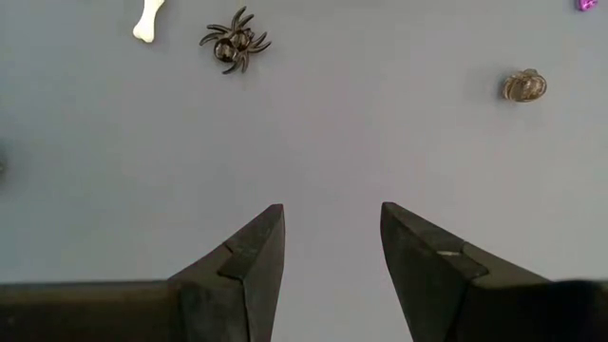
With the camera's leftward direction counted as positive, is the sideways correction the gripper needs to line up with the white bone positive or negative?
positive
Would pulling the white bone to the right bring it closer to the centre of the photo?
yes
